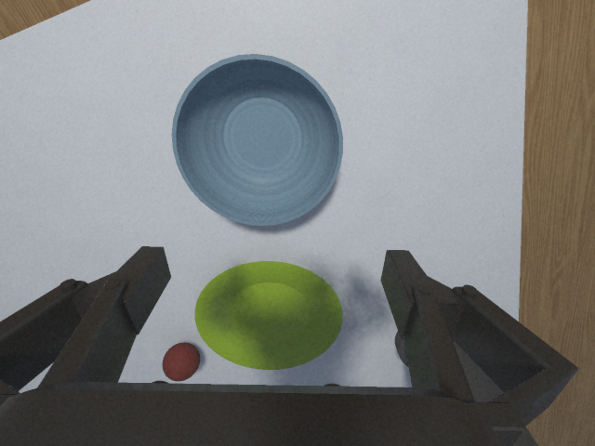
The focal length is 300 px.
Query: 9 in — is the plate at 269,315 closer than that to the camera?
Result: No
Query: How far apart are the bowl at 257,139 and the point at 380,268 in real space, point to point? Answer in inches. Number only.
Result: 7.5
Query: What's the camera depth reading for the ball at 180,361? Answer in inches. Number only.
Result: 13.4
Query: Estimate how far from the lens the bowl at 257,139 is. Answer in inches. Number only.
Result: 10.1
